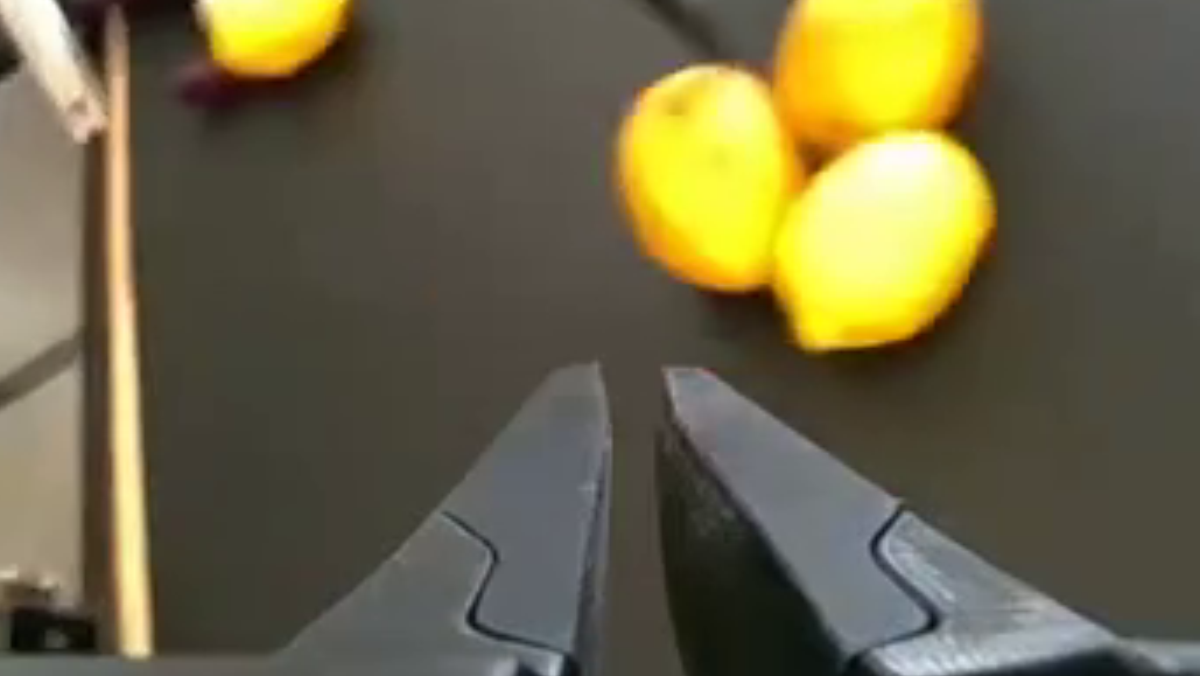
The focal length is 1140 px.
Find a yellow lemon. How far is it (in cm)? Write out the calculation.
Position in the image: (886, 225)
Endpoints: (883, 138), (883, 345)
Span in the image = 345 - 138 = 207 px
True span ~ 6.0 cm
Distance = focal length * true span / span in the image = 1140 * 6.0 / 207 = 33.0 cm
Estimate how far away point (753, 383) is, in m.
0.357
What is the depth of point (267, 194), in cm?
52.8
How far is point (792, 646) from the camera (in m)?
0.070
